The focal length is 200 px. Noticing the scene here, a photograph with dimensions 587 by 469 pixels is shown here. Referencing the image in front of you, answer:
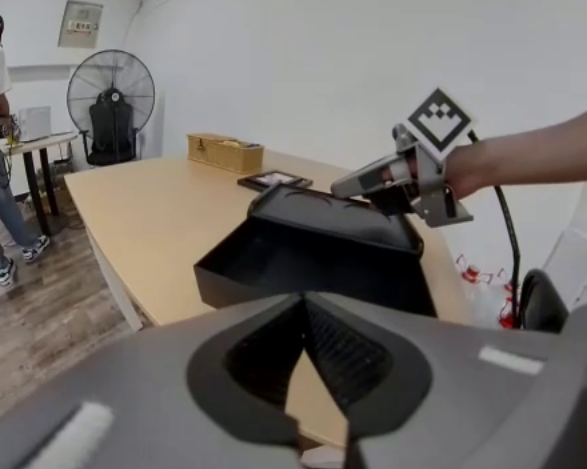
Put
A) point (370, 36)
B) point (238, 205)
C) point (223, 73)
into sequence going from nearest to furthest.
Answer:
point (238, 205), point (370, 36), point (223, 73)

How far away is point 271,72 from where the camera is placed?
92.0 centimetres

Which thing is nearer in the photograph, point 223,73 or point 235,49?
point 235,49

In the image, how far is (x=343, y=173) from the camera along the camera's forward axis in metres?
0.85

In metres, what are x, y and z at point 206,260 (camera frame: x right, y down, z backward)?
(-0.089, 0.028, -0.199)

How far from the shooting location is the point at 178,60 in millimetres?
1172

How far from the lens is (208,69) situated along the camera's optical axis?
1.09 m

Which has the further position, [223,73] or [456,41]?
[223,73]

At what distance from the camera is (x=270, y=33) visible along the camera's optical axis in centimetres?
81.0

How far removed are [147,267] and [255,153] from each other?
0.53 metres

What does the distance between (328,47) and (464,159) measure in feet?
3.35

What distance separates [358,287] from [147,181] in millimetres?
565

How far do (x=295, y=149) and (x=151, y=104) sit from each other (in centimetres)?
154.2

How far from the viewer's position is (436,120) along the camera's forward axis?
0.16 meters

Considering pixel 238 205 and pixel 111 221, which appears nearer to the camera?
pixel 111 221

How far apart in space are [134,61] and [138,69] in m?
0.08

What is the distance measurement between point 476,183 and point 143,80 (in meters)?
2.28

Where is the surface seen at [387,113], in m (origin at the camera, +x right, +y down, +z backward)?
(0.444, -0.549, -0.774)

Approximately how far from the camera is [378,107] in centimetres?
77.9

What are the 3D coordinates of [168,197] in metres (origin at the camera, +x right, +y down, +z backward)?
(-0.287, -0.076, -0.414)

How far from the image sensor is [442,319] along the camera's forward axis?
233 millimetres

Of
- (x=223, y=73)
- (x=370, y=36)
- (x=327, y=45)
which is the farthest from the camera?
(x=223, y=73)

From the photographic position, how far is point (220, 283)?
18.4 cm
